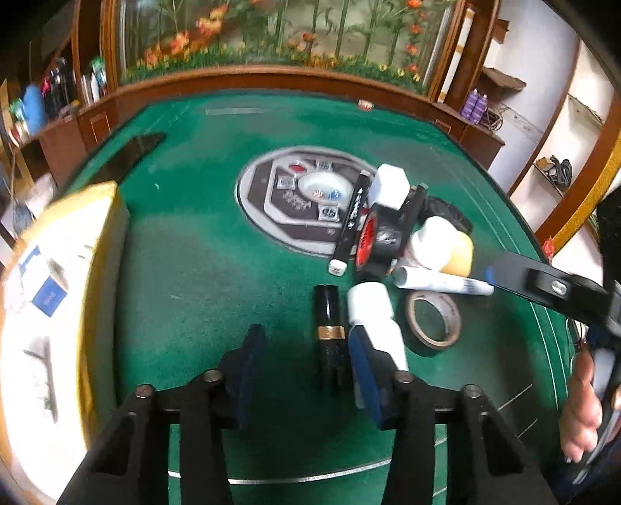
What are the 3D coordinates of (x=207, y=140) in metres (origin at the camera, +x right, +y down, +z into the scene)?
(-0.145, -0.186, 0.290)

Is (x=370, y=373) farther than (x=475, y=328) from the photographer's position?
No

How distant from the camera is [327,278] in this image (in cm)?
18.3

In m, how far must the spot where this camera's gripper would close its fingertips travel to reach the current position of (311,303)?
0.041

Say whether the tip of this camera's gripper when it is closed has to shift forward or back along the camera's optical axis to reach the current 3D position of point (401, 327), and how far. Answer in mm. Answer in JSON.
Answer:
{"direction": "forward", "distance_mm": 35}

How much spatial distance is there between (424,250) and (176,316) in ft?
0.593

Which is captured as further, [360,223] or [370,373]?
[360,223]

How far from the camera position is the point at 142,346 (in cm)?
12.9

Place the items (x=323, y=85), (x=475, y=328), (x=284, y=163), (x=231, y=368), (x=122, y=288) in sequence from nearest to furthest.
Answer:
(x=231, y=368), (x=122, y=288), (x=475, y=328), (x=284, y=163), (x=323, y=85)

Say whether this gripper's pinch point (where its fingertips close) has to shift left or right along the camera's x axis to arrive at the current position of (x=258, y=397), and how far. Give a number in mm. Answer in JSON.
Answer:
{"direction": "left", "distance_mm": 29}

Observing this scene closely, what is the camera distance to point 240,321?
154mm

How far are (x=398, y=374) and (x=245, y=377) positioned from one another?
0.188 ft

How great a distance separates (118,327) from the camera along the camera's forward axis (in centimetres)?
13.1

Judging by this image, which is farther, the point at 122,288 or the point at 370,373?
the point at 122,288

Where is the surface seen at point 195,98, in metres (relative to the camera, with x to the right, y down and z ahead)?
(-0.271, -0.412, 0.423)

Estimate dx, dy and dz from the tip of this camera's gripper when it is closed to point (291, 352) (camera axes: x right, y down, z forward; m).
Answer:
(-0.010, 0.020, 0.017)

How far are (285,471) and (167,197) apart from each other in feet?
0.852

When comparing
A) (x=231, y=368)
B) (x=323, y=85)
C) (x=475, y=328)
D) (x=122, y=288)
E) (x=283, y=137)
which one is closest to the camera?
(x=231, y=368)

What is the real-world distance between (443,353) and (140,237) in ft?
0.916

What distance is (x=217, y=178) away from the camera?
0.239 metres

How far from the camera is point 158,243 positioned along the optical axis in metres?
0.179

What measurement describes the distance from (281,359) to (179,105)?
0.568 meters

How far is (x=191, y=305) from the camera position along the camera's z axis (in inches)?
6.05

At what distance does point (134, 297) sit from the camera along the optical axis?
5.80 inches

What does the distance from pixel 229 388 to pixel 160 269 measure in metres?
0.136

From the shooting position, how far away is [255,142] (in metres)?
0.296

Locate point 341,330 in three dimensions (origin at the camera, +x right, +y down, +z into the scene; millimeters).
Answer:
(22, 39, 145)
